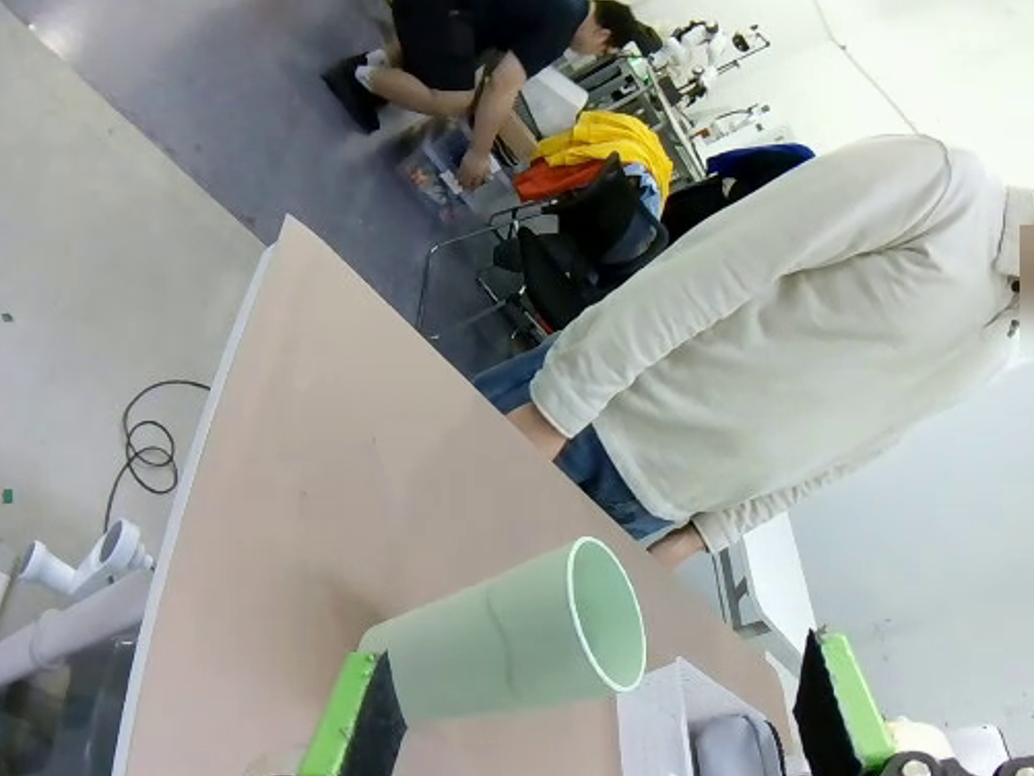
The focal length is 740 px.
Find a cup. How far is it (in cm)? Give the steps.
Location: (510, 638)
Edge pixels: (482, 583), (536, 708)
Apparent size = sqrt((536 - 482)**2 + (708 - 583)**2) = 136 px
Actual size ~ 7.6 cm
Distance = focal length * actual size / apparent size = 740 * 7.6 / 136 = 41.4 cm
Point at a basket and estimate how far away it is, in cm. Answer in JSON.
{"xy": [655, 762], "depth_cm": 66.4}
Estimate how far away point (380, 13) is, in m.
3.052
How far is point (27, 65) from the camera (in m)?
1.228
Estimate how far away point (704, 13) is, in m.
5.562
